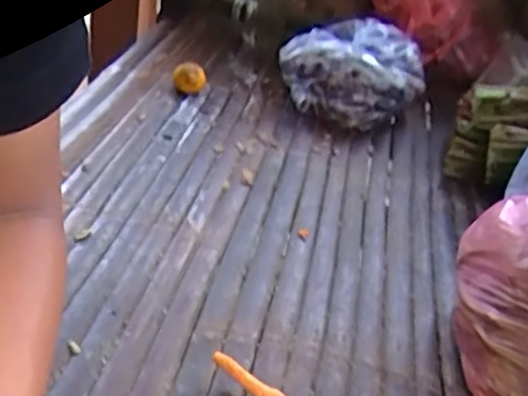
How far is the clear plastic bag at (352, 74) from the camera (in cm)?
107.8
